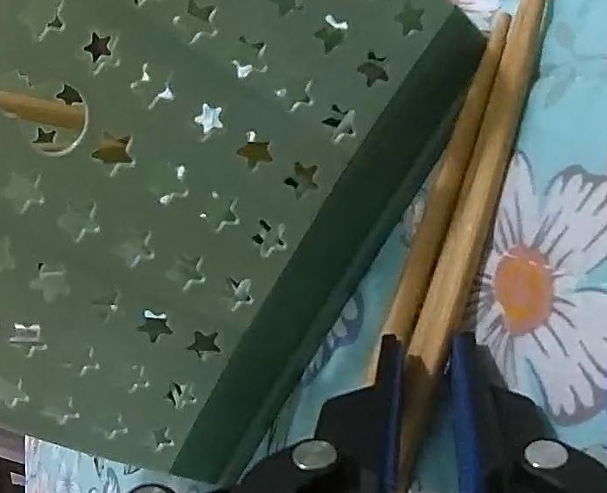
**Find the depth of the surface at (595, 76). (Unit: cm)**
11.8 centimetres

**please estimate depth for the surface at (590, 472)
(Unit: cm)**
6.8 centimetres

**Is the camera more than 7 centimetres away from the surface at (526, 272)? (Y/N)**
Y

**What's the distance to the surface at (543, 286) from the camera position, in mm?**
109 millimetres

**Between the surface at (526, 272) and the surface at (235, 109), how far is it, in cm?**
8.3 centimetres

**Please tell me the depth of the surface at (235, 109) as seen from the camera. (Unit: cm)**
13.5 centimetres

